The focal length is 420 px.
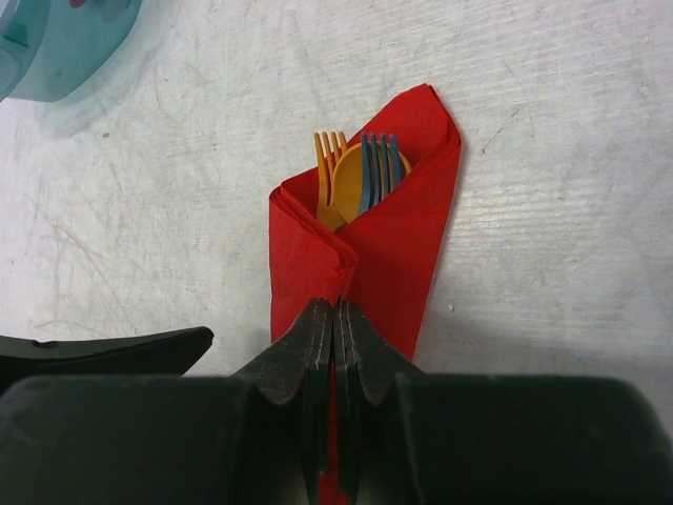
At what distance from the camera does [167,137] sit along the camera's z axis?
30.5cm

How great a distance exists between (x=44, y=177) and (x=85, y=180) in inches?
3.57

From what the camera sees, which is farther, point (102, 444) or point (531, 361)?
point (531, 361)

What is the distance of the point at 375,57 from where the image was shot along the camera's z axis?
206 millimetres

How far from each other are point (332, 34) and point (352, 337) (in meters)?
0.183

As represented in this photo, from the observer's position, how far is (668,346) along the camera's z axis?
0.139m

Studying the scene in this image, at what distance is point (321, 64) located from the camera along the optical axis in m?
0.225

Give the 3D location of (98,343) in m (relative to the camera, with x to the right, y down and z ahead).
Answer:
(-0.105, 0.041, 0.182)

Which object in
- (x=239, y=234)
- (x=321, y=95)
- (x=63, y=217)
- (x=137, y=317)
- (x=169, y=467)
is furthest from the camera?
(x=63, y=217)

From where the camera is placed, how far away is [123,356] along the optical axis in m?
0.183

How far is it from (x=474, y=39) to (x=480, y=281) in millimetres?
105

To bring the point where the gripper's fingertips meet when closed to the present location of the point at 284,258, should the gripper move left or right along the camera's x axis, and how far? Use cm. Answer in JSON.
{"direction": "left", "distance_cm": 1.9}

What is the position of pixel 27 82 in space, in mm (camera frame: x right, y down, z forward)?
(-266, -146, 356)

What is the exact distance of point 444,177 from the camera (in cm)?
17.6

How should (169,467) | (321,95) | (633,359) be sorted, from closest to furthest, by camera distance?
(169,467), (633,359), (321,95)

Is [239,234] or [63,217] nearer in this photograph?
[239,234]

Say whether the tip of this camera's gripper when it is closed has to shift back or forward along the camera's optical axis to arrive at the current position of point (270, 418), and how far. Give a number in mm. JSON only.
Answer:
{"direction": "back", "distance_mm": 106}

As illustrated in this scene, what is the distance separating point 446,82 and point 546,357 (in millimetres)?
124

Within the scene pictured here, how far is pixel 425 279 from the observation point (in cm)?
18.1

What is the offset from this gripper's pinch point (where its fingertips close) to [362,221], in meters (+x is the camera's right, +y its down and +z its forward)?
(0.015, -0.032, 0.038)

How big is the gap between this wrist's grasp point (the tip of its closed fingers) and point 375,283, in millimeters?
40

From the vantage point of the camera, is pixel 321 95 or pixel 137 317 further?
pixel 137 317

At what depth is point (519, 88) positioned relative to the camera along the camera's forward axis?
0.168m

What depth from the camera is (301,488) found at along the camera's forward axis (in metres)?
0.069

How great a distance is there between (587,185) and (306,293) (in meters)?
0.115

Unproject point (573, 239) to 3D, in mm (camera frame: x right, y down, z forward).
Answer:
(91, -4, 156)

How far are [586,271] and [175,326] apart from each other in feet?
0.836
